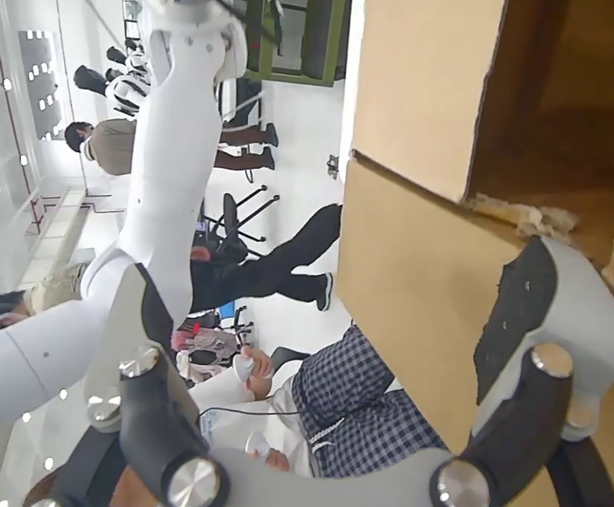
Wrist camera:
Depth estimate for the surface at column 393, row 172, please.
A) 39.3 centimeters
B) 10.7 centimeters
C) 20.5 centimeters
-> C)
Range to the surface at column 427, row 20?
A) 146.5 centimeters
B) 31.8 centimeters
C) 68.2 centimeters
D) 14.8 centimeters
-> D)
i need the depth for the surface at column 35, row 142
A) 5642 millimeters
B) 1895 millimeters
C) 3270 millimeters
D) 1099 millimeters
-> A)
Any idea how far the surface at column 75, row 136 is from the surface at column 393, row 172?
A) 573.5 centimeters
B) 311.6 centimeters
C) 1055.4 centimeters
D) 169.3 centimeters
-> B)
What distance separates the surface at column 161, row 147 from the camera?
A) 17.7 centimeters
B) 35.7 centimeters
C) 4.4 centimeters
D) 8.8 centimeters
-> B)
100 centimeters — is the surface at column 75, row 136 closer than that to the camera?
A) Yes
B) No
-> B)
